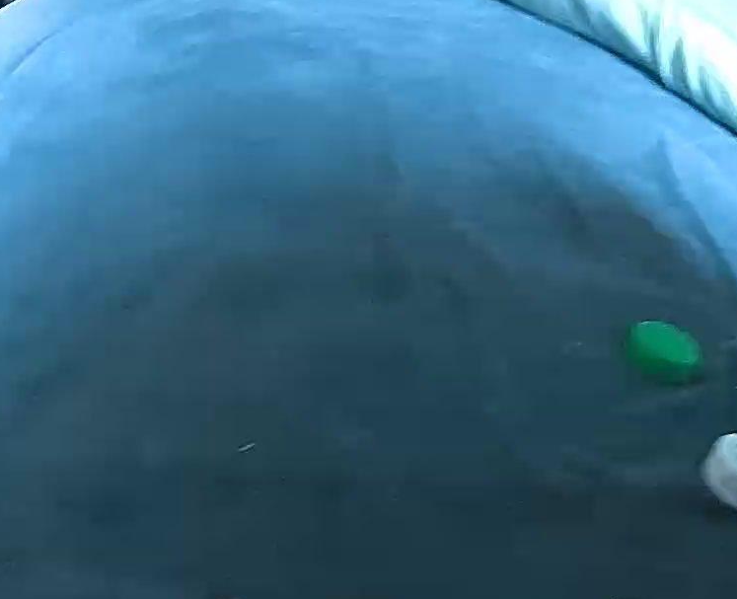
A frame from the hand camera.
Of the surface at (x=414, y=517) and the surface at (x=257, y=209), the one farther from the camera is the surface at (x=257, y=209).
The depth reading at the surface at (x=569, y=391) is 21.2 centimetres.
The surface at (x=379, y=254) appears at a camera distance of 26.0 centimetres.
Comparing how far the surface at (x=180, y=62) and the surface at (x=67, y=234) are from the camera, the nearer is the surface at (x=67, y=234).
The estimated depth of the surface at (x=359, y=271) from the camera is 24.9 centimetres.
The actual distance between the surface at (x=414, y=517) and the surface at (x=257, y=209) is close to 16.6 centimetres.
